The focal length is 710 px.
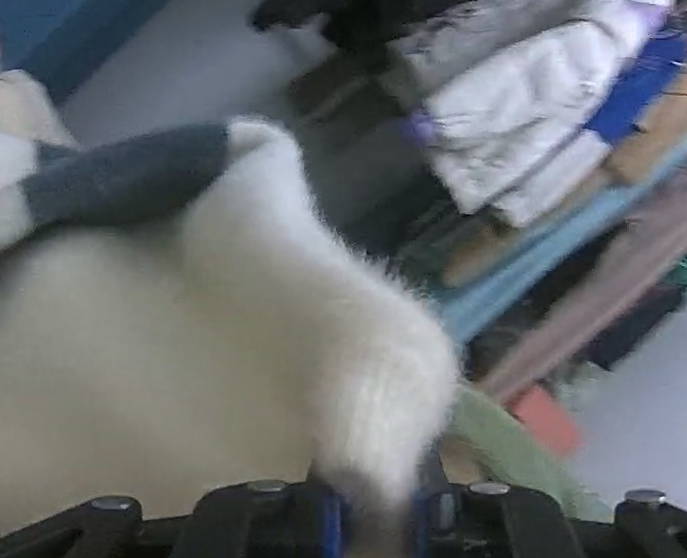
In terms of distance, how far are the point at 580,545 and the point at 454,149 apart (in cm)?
161.1

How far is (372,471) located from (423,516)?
0.041 ft

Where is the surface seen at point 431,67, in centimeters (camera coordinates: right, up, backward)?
(23.2, 57.0, -185.6)

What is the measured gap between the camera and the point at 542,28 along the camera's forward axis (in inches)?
67.90

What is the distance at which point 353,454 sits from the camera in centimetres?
11.4

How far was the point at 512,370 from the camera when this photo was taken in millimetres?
2036

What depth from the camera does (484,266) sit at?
193.6 cm

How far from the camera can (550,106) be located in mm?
1539

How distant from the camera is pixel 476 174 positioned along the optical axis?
1647 mm

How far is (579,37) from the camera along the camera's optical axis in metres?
1.516

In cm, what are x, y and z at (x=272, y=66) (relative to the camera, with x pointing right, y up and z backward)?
(-26.8, 79.3, -258.2)

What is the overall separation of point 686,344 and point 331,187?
4.780 ft

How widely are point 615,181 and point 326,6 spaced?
867mm

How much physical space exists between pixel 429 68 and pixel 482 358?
87.0 cm

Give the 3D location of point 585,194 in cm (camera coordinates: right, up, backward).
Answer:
(62.6, 22.3, -177.7)

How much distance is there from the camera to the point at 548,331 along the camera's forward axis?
6.690ft

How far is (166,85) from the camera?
2.565 meters
